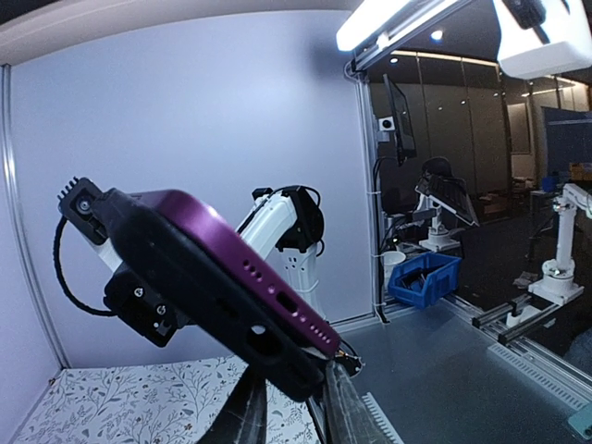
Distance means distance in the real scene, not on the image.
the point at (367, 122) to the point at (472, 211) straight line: 38.8cm
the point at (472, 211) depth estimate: 79.5cm
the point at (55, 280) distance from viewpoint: 73.1cm
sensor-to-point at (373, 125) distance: 82.2cm
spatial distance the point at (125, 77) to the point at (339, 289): 84.1cm
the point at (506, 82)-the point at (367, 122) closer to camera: the point at (367, 122)
